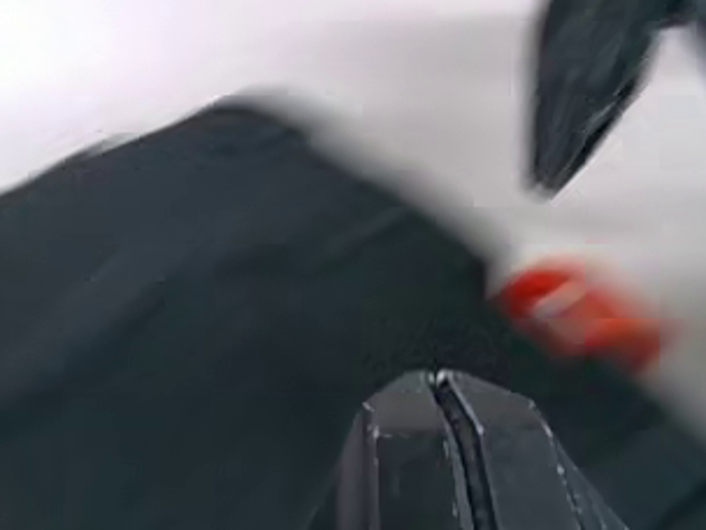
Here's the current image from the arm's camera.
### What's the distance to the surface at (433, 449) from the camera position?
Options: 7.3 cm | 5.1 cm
7.3 cm

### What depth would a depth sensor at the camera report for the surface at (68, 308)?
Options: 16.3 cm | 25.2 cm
25.2 cm

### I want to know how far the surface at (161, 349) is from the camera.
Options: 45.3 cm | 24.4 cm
24.4 cm

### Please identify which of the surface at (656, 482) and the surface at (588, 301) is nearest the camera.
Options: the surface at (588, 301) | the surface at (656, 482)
the surface at (656, 482)

